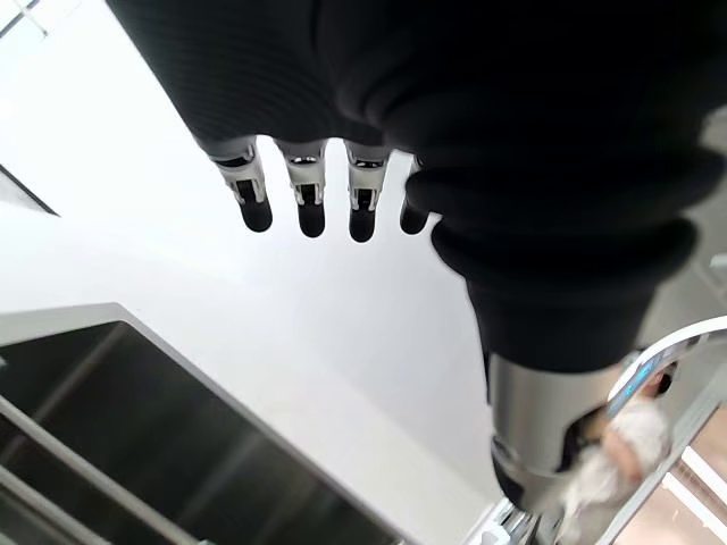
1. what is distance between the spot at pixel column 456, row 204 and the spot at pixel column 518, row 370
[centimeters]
3.4
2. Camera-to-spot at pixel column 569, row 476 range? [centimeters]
8.3
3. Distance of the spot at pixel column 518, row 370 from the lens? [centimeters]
6.8
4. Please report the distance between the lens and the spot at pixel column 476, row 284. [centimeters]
6.2
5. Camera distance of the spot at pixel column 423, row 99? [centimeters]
5.1
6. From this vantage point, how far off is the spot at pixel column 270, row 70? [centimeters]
6.3
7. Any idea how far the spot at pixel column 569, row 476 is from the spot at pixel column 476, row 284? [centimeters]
5.6
